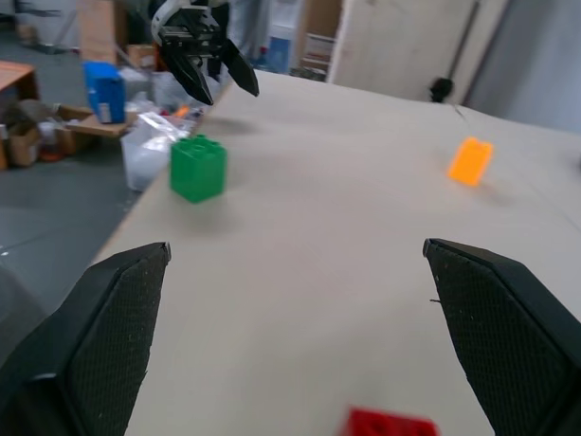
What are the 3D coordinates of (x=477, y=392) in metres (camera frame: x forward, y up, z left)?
(0.077, -0.036, -0.039)

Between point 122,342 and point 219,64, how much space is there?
1.359 feet

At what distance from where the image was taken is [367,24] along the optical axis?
41.95 inches

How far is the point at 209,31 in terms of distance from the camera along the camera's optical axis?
391 mm

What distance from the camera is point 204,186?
287mm

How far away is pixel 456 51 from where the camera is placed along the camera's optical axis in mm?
1100

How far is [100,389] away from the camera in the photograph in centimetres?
6.1

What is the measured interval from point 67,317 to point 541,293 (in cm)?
8.4

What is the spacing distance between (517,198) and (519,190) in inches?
1.06

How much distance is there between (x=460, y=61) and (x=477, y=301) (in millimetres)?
1225

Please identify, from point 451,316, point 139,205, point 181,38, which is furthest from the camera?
point 181,38

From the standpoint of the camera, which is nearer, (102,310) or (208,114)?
(102,310)

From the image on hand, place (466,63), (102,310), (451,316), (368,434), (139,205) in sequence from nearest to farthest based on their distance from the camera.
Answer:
1. (102,310)
2. (451,316)
3. (368,434)
4. (139,205)
5. (466,63)

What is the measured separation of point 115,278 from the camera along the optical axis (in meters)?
0.072

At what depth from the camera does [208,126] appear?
16.00 inches

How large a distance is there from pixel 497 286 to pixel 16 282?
415mm

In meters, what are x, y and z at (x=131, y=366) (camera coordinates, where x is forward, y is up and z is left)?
(0.074, -0.030, 0.032)

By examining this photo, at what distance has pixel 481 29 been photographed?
1.060m

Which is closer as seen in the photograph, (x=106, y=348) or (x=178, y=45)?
(x=106, y=348)

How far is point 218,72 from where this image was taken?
438 millimetres

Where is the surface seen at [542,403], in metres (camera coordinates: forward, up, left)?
(0.061, -0.030, -0.041)

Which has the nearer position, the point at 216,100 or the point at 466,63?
the point at 216,100

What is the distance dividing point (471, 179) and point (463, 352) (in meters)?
0.375
